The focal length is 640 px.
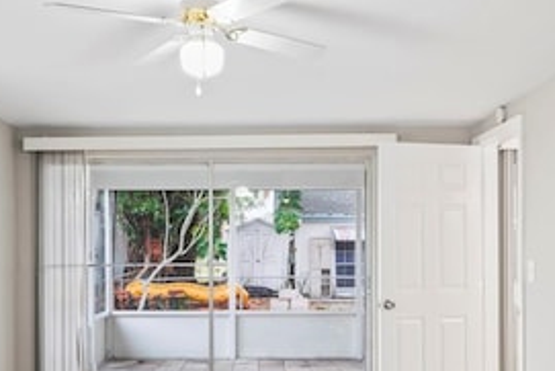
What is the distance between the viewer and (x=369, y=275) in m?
4.72

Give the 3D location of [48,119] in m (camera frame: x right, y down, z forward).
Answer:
(-1.58, -0.44, 4.46)

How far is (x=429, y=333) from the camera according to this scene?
14.4 feet

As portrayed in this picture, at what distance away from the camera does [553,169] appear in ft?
11.5

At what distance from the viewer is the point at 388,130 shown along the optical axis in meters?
4.73

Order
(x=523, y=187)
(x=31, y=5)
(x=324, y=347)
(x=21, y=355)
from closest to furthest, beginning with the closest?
(x=31, y=5), (x=523, y=187), (x=21, y=355), (x=324, y=347)

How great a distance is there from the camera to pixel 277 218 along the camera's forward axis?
5.42 m

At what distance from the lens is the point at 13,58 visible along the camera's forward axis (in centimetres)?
305

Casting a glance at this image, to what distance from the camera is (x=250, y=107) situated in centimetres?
409

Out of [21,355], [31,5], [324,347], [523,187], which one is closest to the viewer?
[31,5]

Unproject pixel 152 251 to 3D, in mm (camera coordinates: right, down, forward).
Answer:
(-1043, 555, 5310)

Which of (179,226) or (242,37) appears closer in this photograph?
(242,37)

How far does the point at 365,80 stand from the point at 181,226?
2374 millimetres

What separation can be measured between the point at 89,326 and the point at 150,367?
1.64 meters

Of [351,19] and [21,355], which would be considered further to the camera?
[21,355]

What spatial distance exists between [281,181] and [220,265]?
34.0 inches

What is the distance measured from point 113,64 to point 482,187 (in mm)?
2698

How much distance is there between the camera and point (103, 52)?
2.98 meters

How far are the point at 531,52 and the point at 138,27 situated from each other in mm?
1786

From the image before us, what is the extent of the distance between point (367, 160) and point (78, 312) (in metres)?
2.37

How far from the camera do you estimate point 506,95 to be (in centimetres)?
387

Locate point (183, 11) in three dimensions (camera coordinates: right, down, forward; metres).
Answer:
(-0.32, -0.59, 2.25)

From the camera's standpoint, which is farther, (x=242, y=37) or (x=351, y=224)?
(x=351, y=224)
